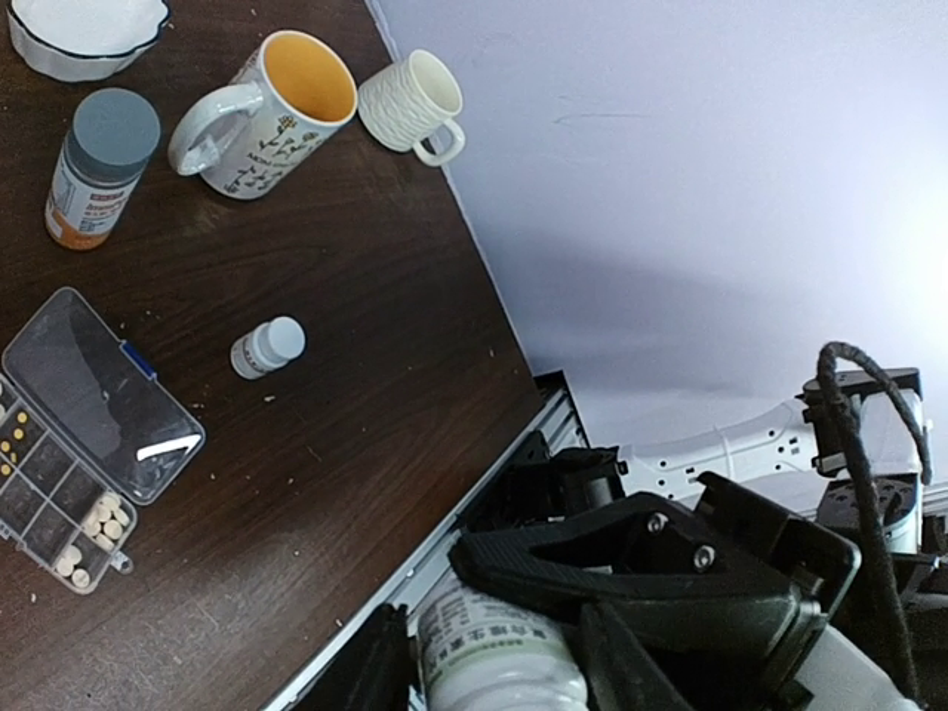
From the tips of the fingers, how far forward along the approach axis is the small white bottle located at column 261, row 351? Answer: About 22.5 centimetres
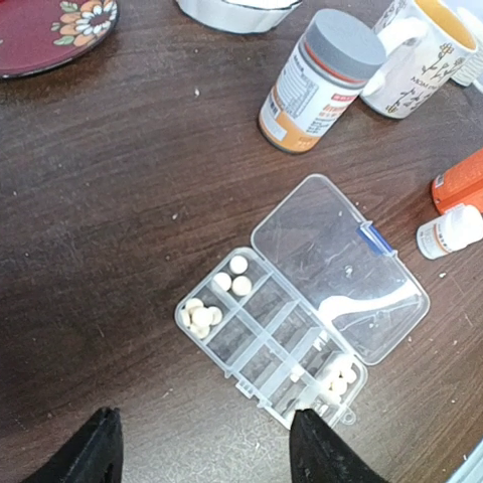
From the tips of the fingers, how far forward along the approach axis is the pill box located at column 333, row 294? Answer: About 12.4 centimetres
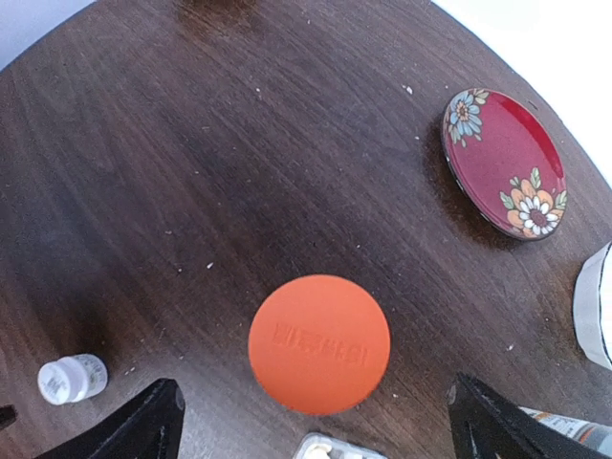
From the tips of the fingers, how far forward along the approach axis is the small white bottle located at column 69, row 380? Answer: About 2.7 centimetres
